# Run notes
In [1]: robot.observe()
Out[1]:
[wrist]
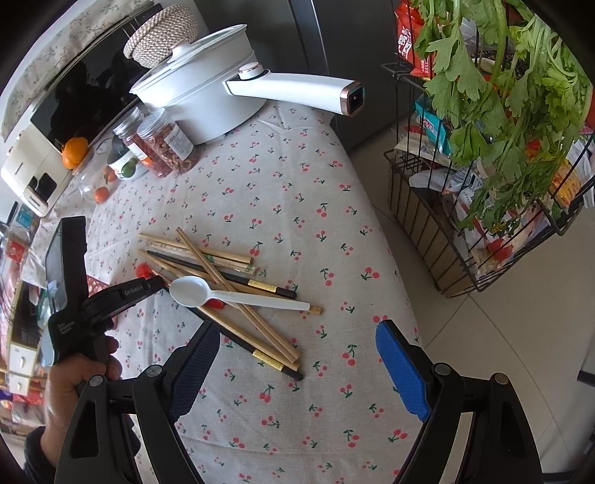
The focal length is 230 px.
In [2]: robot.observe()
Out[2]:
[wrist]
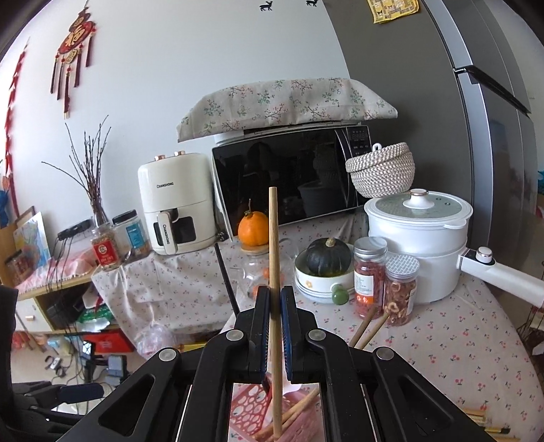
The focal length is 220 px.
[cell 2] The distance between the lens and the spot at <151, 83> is 695 millimetres.
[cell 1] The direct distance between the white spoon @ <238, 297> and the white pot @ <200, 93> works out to 304 millimetres.
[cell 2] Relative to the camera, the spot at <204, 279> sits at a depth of 619 millimetres.
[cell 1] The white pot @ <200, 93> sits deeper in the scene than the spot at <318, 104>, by 45 millimetres.
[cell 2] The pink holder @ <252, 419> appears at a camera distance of 178 millimetres.
